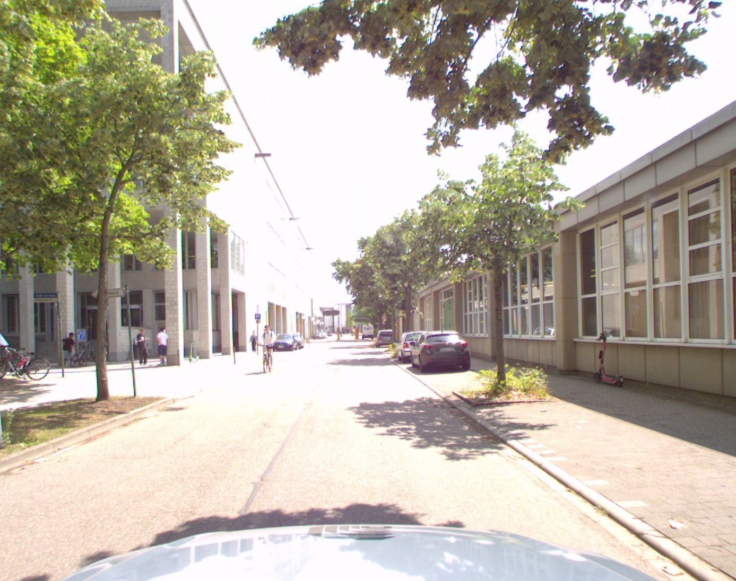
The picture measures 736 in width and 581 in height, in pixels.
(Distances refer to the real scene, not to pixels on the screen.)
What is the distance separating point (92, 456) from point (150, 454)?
0.77 metres

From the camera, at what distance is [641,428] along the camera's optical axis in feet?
24.3

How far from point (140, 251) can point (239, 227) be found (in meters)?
26.8

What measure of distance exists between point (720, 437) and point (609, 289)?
24.0ft

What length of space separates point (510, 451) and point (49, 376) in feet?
56.9

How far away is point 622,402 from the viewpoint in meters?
9.70

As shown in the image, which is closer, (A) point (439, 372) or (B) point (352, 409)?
(B) point (352, 409)

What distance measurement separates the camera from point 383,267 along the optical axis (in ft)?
92.7

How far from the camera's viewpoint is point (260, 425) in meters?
8.26

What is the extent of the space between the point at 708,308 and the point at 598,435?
4.81 m

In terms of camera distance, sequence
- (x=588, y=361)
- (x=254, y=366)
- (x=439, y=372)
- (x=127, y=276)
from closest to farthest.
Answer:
(x=588, y=361) < (x=439, y=372) < (x=254, y=366) < (x=127, y=276)

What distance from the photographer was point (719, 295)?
9.85 meters

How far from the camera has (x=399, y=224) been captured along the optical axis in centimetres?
2821

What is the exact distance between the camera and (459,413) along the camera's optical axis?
31.5ft

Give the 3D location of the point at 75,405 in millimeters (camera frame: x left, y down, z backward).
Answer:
(6049, 2340, -10158)

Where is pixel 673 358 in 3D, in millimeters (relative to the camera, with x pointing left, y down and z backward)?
(-6134, 1381, -10661)

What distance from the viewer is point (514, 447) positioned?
673 cm

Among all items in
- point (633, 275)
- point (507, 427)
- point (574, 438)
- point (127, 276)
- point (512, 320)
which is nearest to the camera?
point (574, 438)

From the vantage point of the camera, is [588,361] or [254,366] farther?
[254,366]

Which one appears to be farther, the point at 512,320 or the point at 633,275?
the point at 512,320

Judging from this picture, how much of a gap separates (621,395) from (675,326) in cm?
186

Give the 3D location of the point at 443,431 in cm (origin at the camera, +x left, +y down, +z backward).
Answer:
(-113, 214, -778)

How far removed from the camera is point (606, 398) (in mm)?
10286
